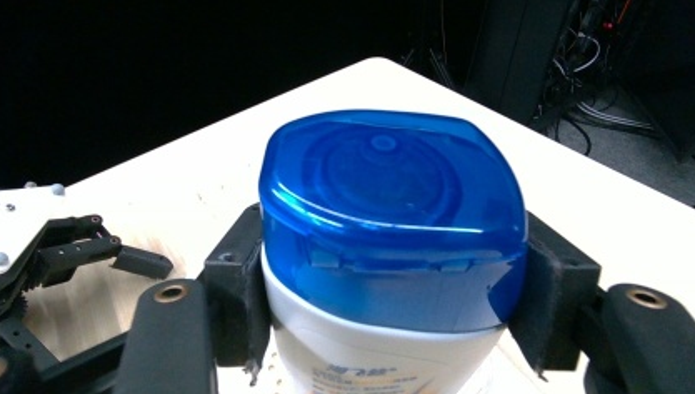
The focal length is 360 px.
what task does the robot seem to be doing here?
The gripper seems to be grasping or holding a bottle over a table.
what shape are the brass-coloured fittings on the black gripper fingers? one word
Round
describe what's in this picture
A black gripper holds a white bottle with a translucent blue cap over a pale table, with part of another black mechanical arm at left and cables on the floor behind.
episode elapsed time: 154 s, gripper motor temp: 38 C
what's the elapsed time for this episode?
The elapsed time is 154 s.
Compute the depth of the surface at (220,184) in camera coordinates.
379 millimetres.
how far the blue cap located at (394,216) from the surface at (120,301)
312 millimetres.
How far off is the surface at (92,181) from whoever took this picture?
396 millimetres.
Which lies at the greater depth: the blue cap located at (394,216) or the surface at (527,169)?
The surface at (527,169).
